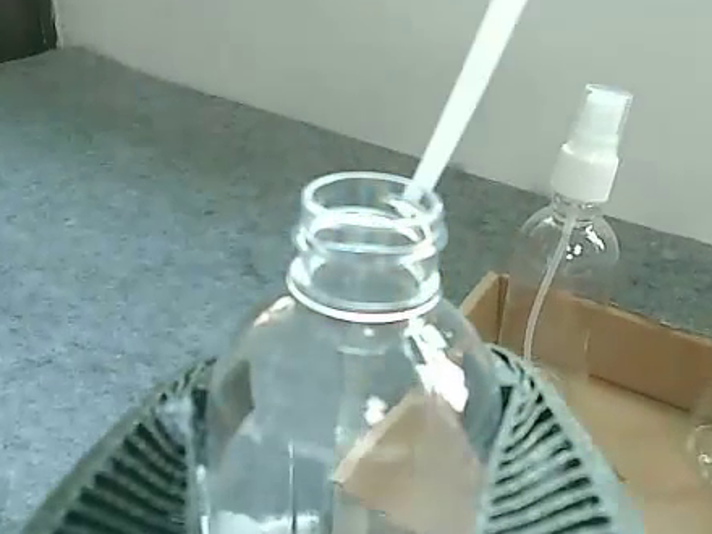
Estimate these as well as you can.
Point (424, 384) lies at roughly 0.10 m from the camera.
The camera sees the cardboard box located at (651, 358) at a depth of 0.33 m.
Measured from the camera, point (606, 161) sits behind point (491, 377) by 0.16 m.
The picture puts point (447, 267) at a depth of 0.43 m.
